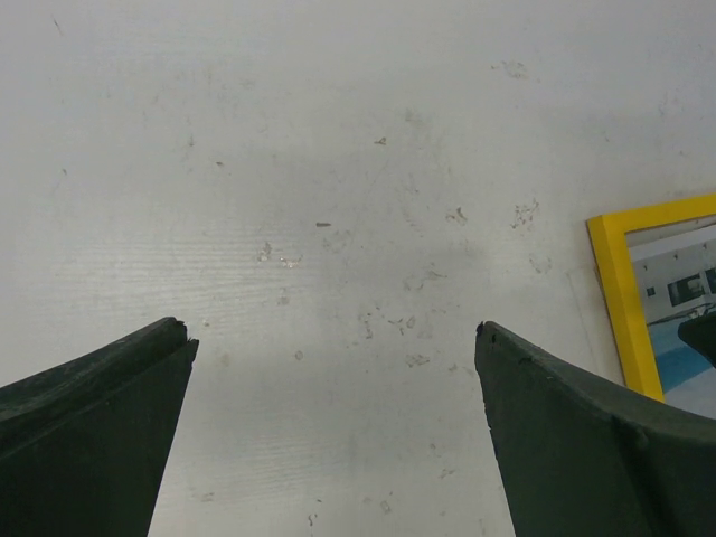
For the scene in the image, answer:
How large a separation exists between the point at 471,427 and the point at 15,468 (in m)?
0.398

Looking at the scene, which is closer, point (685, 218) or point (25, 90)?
point (25, 90)

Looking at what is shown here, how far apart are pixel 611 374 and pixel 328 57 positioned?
393 millimetres

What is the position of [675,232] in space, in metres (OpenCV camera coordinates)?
(0.321, -0.037, 0.494)

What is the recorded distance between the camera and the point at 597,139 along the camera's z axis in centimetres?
48.8

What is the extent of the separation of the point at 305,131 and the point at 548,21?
0.914 ft

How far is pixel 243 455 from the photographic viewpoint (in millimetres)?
372

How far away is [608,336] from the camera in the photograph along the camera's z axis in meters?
0.465

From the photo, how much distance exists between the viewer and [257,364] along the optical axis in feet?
1.255

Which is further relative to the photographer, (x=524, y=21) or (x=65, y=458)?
(x=524, y=21)

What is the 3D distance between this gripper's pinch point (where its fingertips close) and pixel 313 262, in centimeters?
25.6

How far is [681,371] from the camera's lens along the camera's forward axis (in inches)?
18.83

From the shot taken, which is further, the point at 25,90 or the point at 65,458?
the point at 25,90

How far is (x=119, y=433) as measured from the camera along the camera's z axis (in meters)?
0.102

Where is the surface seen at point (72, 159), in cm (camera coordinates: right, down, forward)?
(-21.9, -8.3, 36.3)

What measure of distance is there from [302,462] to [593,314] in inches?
11.88

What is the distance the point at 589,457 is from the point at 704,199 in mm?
522

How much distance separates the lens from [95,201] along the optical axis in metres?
0.364

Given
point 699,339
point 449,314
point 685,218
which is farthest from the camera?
point 685,218

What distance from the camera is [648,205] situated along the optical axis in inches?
19.48

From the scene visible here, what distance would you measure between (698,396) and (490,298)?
0.799ft

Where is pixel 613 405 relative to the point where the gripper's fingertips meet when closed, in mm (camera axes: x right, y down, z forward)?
(52, 4, -67)

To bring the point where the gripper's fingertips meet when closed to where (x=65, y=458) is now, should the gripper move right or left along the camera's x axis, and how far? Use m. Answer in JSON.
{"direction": "left", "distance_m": 0.043}

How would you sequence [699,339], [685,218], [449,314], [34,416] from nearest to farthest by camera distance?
1. [34,416]
2. [699,339]
3. [449,314]
4. [685,218]

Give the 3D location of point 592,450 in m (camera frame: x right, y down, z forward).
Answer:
(0.037, 0.029, 0.077)

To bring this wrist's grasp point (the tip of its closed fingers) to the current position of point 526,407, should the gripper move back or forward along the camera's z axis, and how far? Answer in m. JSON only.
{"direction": "back", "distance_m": 0.043}

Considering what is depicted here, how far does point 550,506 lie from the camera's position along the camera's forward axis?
93 millimetres
